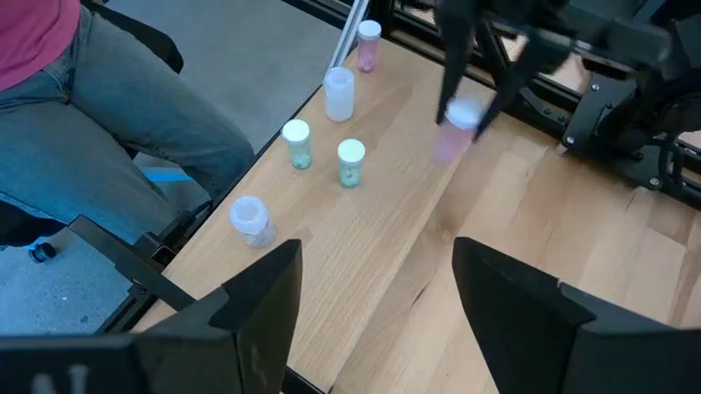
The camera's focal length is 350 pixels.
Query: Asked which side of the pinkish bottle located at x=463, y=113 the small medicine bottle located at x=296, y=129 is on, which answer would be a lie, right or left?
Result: right
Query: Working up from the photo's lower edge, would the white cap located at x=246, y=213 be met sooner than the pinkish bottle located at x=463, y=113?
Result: yes
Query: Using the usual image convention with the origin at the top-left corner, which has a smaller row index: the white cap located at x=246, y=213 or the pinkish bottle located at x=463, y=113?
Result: the pinkish bottle
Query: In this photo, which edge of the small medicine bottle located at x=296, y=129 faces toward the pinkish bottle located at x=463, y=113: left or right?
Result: right
